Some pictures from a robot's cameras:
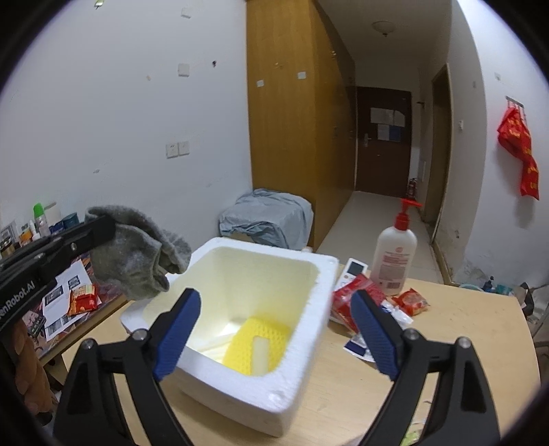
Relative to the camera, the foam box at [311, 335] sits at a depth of 0.5 ft.
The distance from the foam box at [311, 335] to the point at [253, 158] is 5.8 ft.
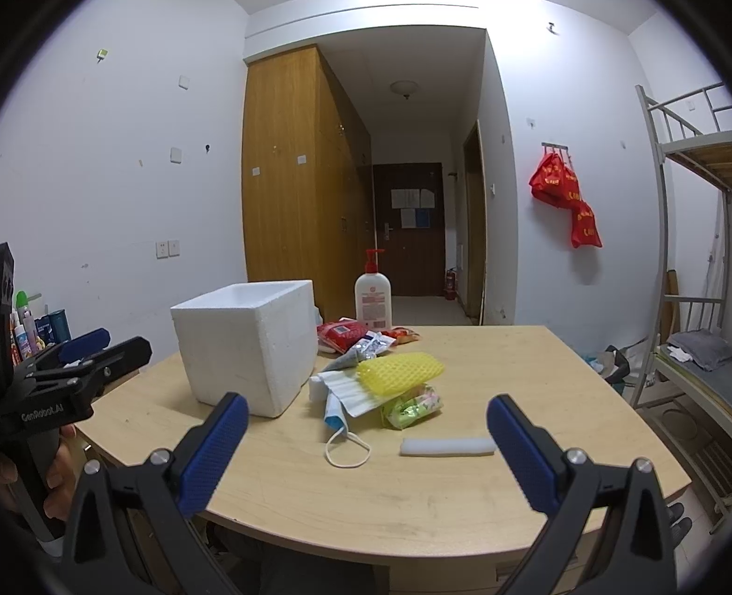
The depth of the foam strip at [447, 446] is 0.9 ft.
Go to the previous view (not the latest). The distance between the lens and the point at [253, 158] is 5.7 ft.
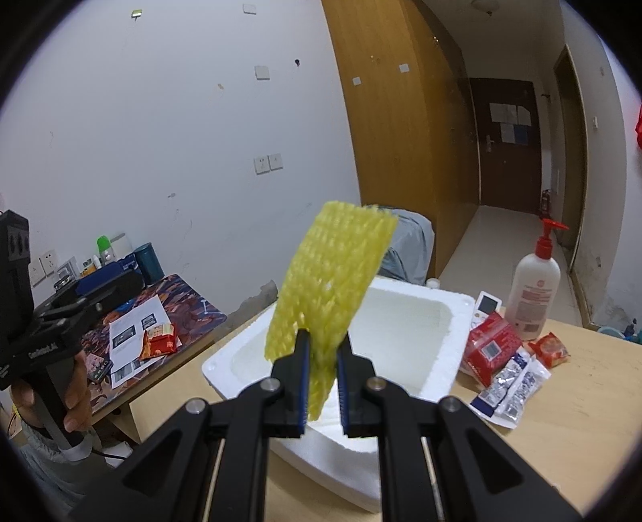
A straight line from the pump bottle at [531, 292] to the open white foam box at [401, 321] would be 0.7 ft long.
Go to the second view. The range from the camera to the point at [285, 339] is 1.3 ft.
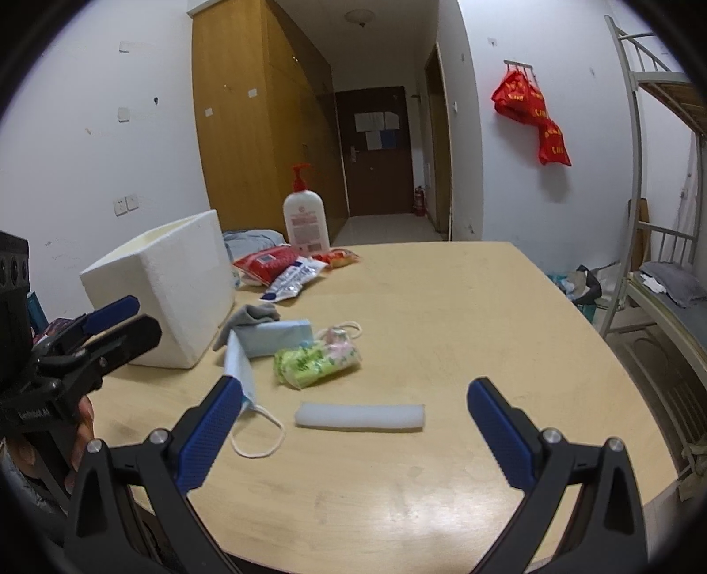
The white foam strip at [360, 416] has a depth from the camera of 0.7 ft.
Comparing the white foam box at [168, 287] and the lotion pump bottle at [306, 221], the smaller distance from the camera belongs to the white foam box.
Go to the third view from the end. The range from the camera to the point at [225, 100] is 4.9 ft.
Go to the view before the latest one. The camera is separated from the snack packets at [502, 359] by 0.8 ft.
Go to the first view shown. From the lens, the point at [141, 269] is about 0.5 ft away.
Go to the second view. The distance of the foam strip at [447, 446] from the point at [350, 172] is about 9.3 ft.
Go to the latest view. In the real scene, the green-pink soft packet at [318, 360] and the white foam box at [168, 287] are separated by 0.6 ft, point to point.
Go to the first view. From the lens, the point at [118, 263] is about 0.4 ft away.
